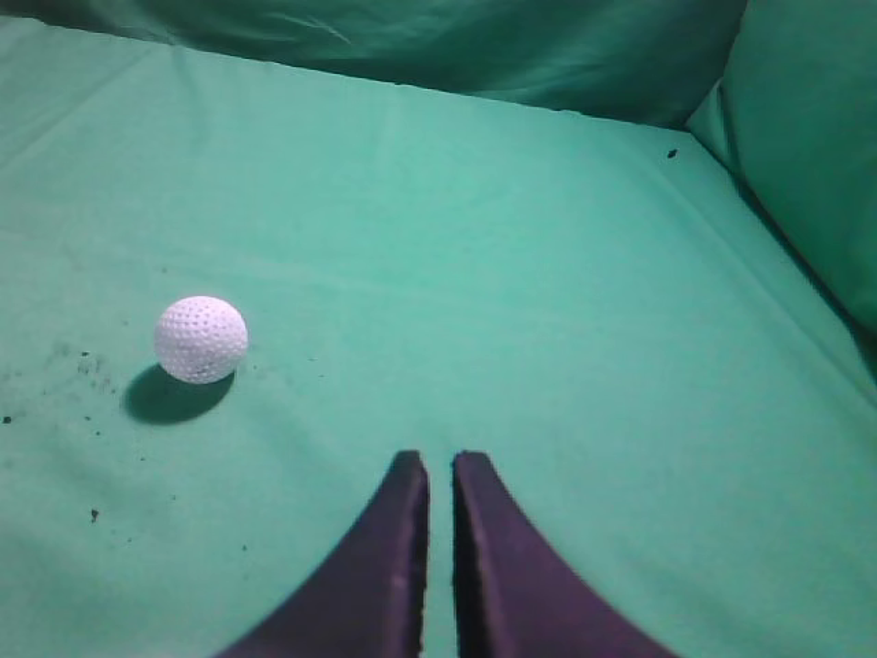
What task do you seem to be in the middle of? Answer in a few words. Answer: Probably picking up a ball.
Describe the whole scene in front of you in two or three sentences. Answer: A white dimpled ball sits on the left side of a green, fabric-like surface marked with small dark specks. Green material rises at the back and on the right, and two dark, blurry gripper fingers reach in from the bottom of the view.
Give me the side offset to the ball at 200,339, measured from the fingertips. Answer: 9.6 centimeters left
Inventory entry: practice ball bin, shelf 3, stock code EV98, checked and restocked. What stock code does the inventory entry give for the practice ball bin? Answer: The stock code given for the practice ball bin is EV98.
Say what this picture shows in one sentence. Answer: The picture shows a pale, dimpled ball resting on a green surface, with the dark fingers of a gripper in the foreground.
